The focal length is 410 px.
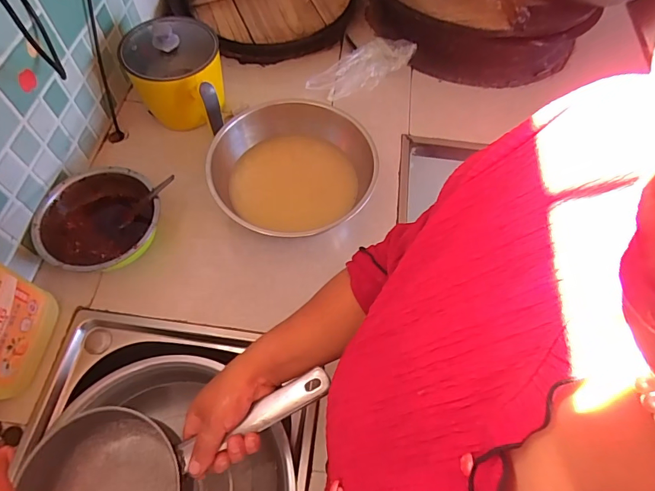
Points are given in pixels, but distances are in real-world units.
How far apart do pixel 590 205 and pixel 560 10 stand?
71.5 cm

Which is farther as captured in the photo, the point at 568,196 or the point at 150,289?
the point at 150,289

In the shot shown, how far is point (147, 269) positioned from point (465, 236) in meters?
0.543

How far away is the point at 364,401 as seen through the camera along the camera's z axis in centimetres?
28.3

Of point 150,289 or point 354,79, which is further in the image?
point 354,79

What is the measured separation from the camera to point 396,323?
0.288 meters

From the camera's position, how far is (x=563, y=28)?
2.469 ft

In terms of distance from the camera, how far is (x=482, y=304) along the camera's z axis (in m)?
0.235

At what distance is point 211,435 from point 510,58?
817 millimetres

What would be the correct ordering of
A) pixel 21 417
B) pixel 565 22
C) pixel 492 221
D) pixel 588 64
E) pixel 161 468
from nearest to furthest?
pixel 492 221 < pixel 161 468 < pixel 21 417 < pixel 565 22 < pixel 588 64

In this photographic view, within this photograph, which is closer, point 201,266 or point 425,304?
point 425,304

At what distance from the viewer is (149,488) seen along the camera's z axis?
452 mm

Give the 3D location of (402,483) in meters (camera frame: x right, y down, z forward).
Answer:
(0.044, 0.141, 0.241)

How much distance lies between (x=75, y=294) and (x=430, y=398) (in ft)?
1.899

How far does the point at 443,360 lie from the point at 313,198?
441 mm

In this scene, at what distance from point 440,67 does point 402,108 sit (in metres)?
0.106

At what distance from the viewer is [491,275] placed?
237 mm

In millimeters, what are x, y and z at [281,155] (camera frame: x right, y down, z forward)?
(-77, -151, 680)

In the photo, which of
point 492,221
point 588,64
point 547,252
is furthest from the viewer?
point 588,64

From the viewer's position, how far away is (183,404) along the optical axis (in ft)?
2.073

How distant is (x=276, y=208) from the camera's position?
644 mm

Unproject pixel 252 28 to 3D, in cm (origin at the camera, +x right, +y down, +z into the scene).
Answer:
(-16.2, -46.7, 86.7)

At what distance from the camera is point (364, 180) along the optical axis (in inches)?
26.01
